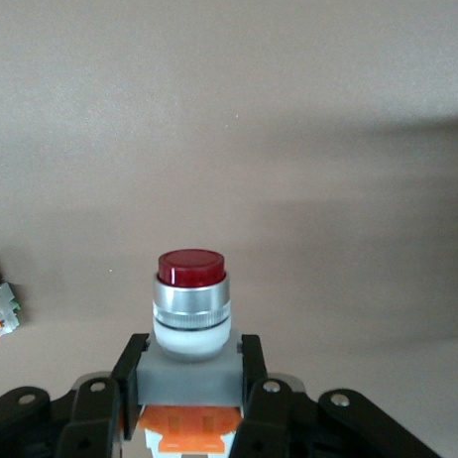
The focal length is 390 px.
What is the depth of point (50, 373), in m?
0.320
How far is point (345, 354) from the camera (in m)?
0.308
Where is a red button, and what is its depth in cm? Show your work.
Location: (182, 269)
Endpoints: (159, 268), (223, 268)
Span in pixels = 223 − 159 = 64 px
Actual span ≈ 2.2 cm
Distance from the camera = focal length × actual span / span in pixels = 390 × 2.2 / 64 = 13.4 cm
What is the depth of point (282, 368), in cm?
31.3
